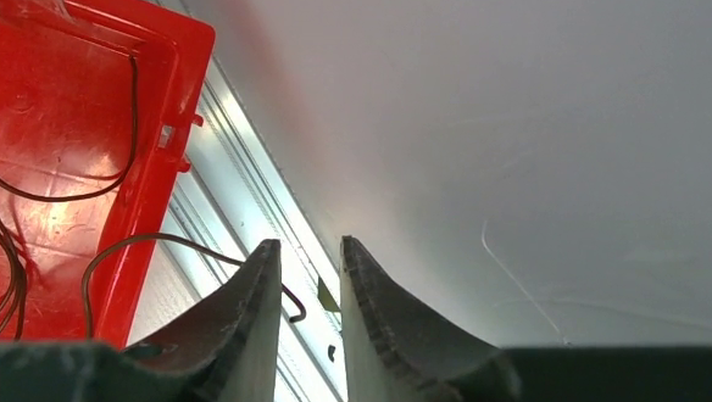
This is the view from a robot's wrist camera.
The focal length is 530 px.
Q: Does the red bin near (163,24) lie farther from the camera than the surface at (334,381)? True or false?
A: false
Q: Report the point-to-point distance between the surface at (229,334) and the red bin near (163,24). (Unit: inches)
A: 3.9
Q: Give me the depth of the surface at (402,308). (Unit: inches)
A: 3.7
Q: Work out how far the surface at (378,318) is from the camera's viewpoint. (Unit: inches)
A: 3.5
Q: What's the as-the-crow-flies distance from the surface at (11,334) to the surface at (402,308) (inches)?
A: 7.7
